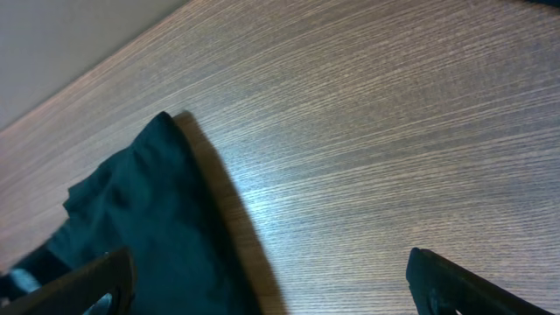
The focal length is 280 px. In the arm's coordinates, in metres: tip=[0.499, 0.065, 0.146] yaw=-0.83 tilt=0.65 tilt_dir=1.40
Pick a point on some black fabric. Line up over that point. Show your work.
Black fabric: at (141, 206)
Going straight down, the gripper lands at: (356, 211)
Error right in the image ≈ -0.236 m
Error up in the image ≈ -0.008 m
Image right, in the arm's axes = (cos(yaw), sin(yaw)) = (cos(-0.83), sin(-0.83)) = (0.675, -0.738)
Image up, in the arm's axes = (-sin(yaw), cos(yaw)) = (0.738, 0.675)
Move = error right × image right + error up × image up = -0.236 × (0.675, -0.738) + (-0.008) × (0.738, 0.675) = (-0.165, 0.169) m
Goal = tip + move = (0.499, 0.065) + (-0.165, 0.169) = (0.334, 0.234) m
Length of the move = √((-0.165)² + 0.169²) = 0.236 m
Lined up already (within 0.02 m)? 0.236 ≥ 0.02, so no
